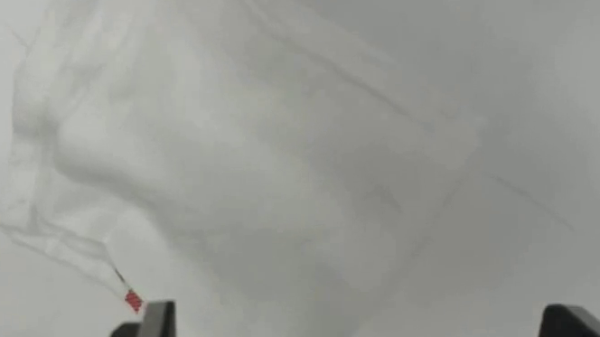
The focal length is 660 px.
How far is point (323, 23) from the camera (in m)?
0.268
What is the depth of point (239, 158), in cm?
29.5
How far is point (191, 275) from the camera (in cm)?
32.2
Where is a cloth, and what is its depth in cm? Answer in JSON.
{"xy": [234, 172], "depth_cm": 29.8}
